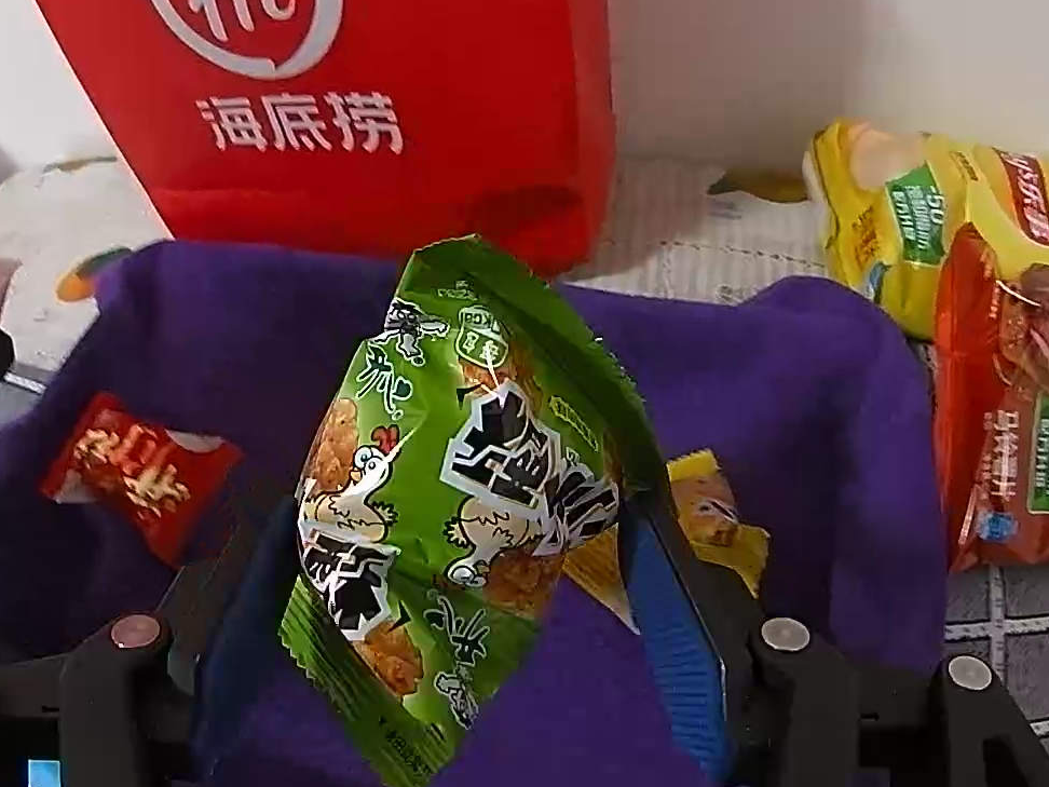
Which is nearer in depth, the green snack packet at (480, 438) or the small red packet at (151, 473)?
the green snack packet
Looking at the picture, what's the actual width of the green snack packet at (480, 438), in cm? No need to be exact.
4 centimetres
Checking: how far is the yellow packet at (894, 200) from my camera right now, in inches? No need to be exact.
9 inches
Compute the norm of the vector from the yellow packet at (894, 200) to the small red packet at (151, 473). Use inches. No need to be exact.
12 inches
